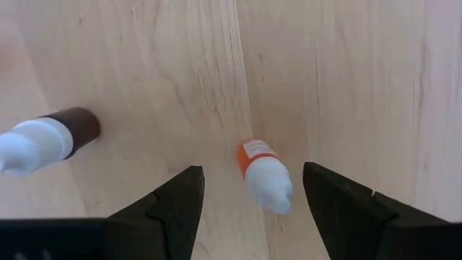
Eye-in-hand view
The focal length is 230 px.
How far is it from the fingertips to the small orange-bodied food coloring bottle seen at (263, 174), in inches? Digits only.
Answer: 1.0
